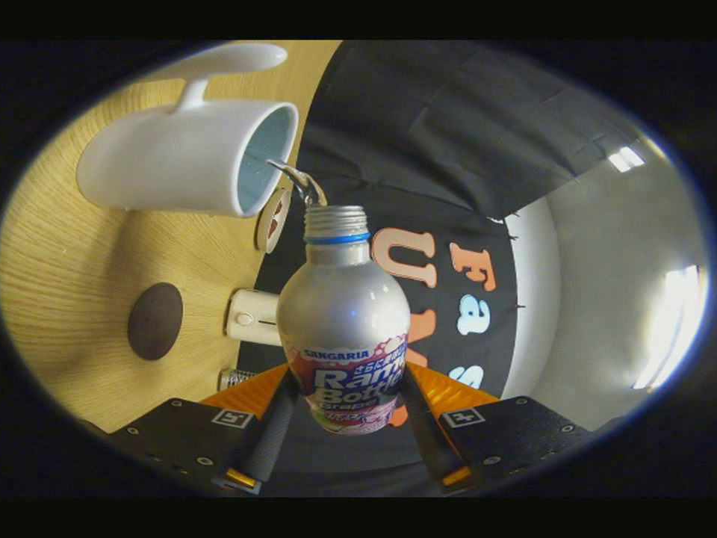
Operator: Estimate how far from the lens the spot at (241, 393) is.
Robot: 9.4 cm
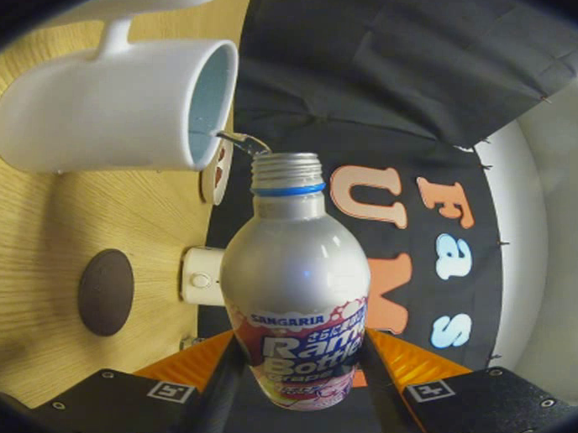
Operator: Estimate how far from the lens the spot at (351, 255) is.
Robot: 10.2 cm
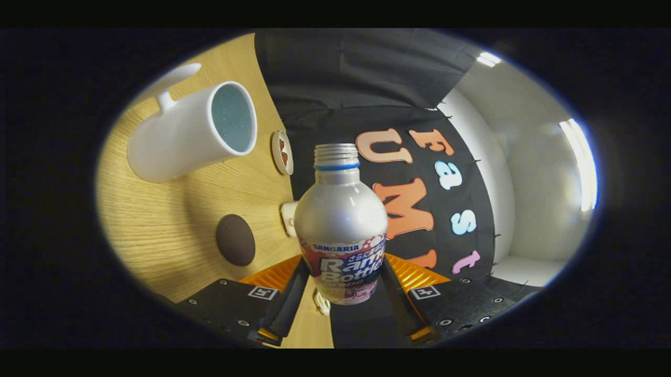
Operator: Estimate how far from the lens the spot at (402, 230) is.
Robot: 75.7 cm
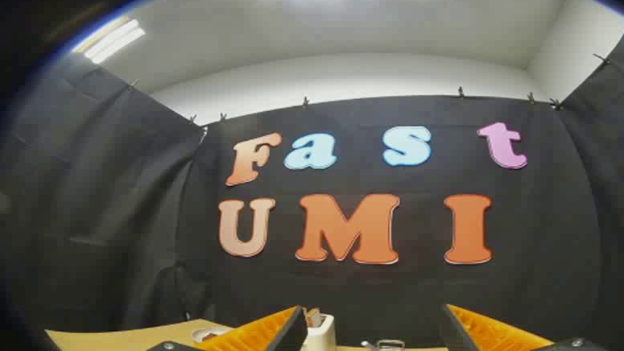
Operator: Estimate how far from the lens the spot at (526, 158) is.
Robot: 70.8 cm
